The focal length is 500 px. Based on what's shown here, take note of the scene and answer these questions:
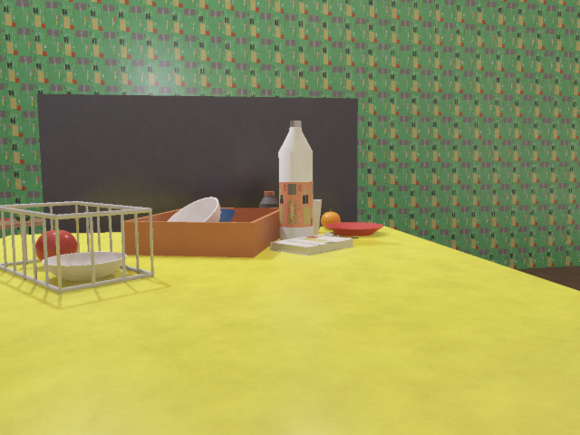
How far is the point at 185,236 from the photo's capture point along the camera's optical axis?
1.085m

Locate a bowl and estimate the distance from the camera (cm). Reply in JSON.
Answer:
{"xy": [85, 270], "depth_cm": 82.1}

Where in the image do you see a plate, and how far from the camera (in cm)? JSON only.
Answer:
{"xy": [354, 226], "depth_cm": 150.4}

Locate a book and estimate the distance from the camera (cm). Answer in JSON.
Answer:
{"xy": [312, 245], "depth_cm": 111.0}

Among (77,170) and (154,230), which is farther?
(77,170)

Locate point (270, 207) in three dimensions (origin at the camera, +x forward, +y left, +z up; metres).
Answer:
(1.456, 0.057, 0.028)

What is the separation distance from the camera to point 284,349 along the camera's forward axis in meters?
0.524

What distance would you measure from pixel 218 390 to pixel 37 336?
269 millimetres

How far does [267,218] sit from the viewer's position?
1.203 m

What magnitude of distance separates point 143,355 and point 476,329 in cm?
37.6

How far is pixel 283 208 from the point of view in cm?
127.5

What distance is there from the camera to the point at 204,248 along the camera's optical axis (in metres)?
1.080

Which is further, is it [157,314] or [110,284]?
[110,284]

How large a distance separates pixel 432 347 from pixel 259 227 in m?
0.640

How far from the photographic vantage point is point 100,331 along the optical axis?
58.7 cm

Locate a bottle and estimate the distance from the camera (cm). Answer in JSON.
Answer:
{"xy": [295, 185], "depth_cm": 125.3}

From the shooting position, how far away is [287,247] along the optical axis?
1.126 metres

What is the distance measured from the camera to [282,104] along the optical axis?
188.4 cm

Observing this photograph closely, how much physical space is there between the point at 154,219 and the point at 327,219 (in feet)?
1.720

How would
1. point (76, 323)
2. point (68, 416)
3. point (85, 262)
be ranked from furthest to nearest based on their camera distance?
1. point (85, 262)
2. point (76, 323)
3. point (68, 416)

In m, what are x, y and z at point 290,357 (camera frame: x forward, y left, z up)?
(0.501, 0.000, -0.141)
